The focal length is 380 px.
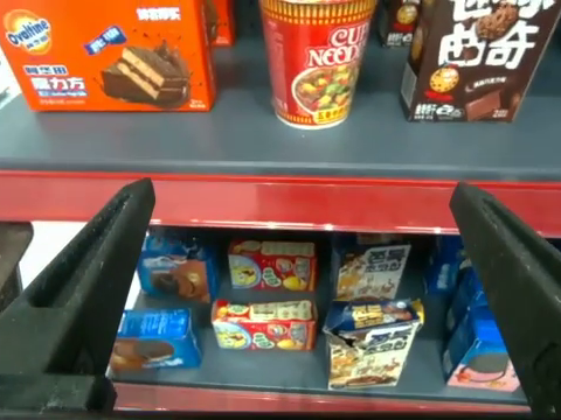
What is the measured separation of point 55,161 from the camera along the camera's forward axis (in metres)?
0.305

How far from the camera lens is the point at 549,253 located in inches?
3.47

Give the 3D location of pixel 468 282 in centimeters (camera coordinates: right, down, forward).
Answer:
(27.7, 10.8, 57.1)

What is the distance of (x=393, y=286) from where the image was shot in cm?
66.0

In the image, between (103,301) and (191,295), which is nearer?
(103,301)

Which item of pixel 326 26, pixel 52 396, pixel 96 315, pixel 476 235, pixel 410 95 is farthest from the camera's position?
pixel 410 95

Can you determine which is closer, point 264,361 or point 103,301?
point 103,301

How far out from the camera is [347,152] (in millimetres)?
304

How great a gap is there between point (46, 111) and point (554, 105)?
48.1 centimetres

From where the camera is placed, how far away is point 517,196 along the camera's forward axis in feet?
0.925

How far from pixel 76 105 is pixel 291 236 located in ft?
1.338

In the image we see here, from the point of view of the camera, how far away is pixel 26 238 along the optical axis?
32.6cm

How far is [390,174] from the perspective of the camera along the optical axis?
28.9cm

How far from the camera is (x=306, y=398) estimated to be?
0.589m

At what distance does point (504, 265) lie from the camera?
9.5 cm

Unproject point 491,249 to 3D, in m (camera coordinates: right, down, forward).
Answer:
(0.055, 0.010, 0.101)

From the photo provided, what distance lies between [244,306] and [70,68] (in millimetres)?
402

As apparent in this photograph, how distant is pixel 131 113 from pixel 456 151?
288mm

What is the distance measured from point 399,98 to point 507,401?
50.8 cm

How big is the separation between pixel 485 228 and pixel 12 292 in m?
0.380

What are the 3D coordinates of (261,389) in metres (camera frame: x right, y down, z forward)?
(-0.031, 0.281, 0.594)

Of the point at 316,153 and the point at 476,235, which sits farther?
the point at 316,153

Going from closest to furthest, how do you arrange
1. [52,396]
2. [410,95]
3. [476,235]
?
1. [52,396]
2. [476,235]
3. [410,95]
